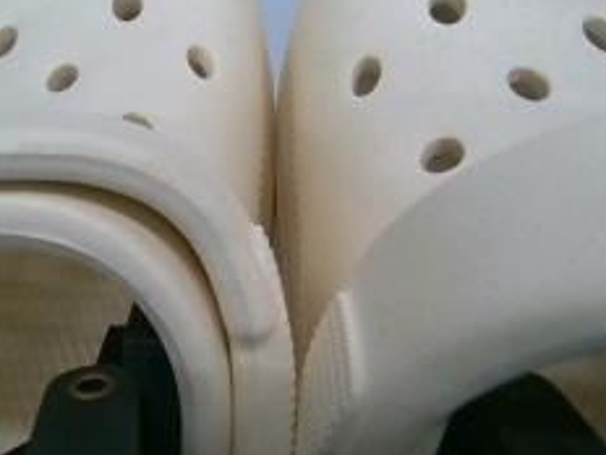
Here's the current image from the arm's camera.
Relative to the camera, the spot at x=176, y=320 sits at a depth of seven centimetres.
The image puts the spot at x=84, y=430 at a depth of six centimetres.
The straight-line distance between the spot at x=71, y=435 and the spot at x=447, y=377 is four centimetres.
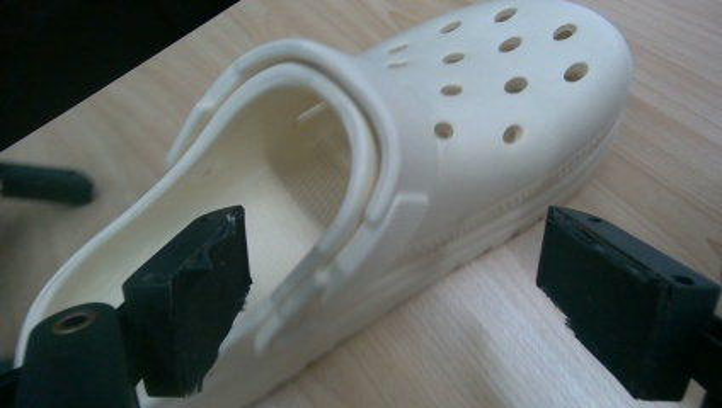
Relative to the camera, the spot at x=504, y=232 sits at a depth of sixteen centimetres.
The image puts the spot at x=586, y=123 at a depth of thirteen centimetres.
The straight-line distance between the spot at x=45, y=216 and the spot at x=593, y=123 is thirty centimetres.
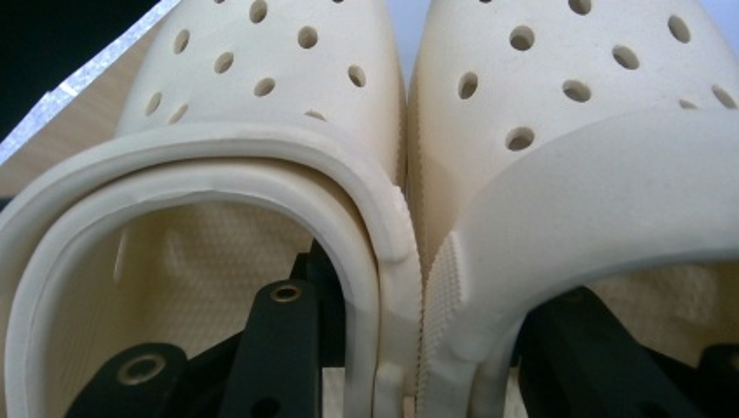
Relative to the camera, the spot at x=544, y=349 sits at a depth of six centimetres.
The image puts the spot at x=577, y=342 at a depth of six centimetres.
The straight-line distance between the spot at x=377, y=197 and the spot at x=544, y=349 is four centimetres.
